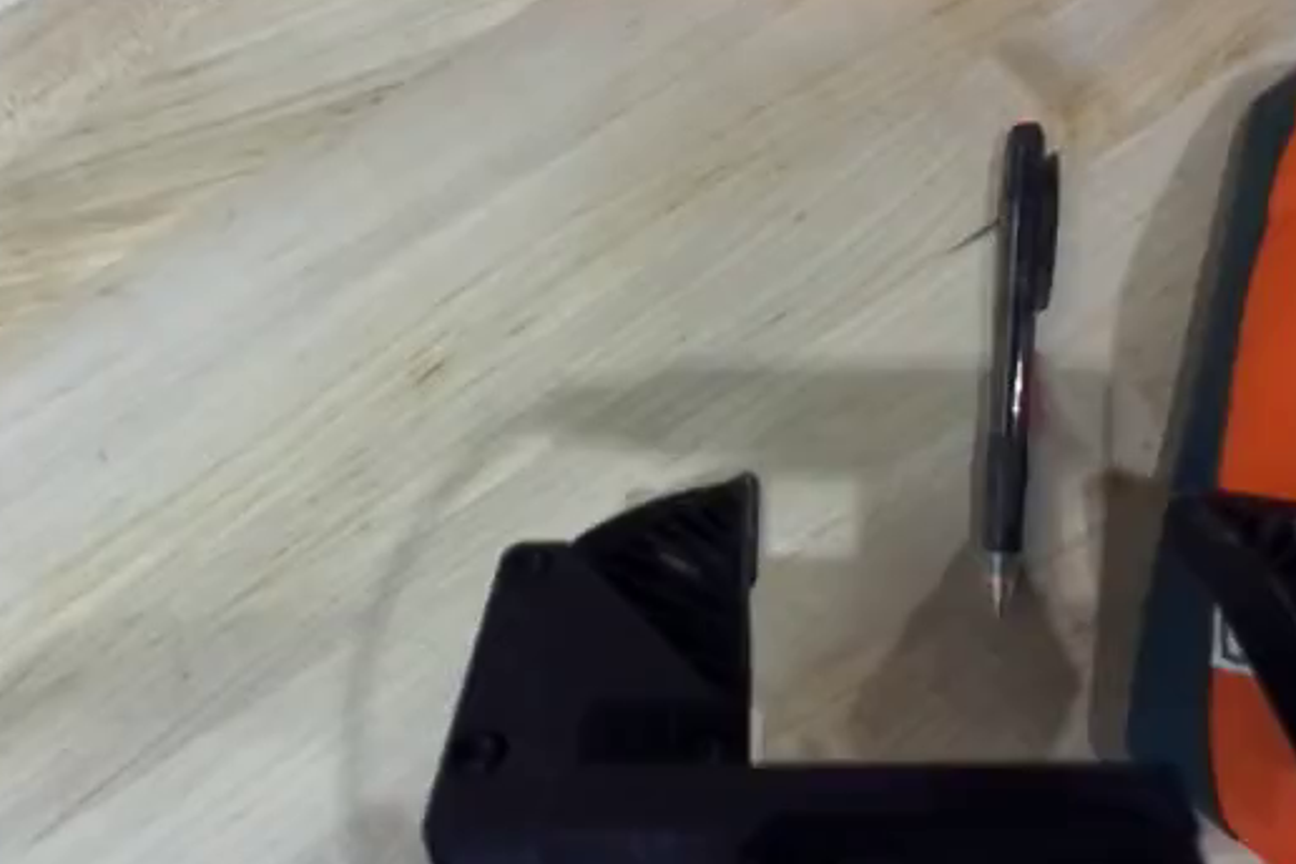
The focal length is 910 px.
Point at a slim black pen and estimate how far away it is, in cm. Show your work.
Location: (1018, 362)
Endpoints: (1003, 606), (1034, 123)
Apparent size = sqrt((1034 - 1003)^2 + (606 - 123)^2) = 484 px
Physical size: about 14.3 cm
Depth = focal length * physical size / apparent size = 910 * 14.3 / 484 = 26.9 cm
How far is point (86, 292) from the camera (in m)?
0.281
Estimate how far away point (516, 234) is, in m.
0.281
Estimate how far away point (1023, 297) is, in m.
0.268
